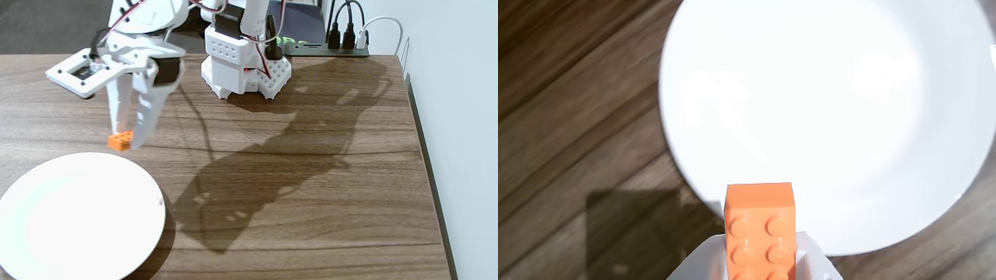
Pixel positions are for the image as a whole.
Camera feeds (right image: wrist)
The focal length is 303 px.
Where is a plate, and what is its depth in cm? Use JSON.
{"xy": [848, 16], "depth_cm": 18.2}
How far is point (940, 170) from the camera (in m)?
0.158
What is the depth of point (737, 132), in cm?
17.6
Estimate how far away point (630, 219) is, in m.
0.191
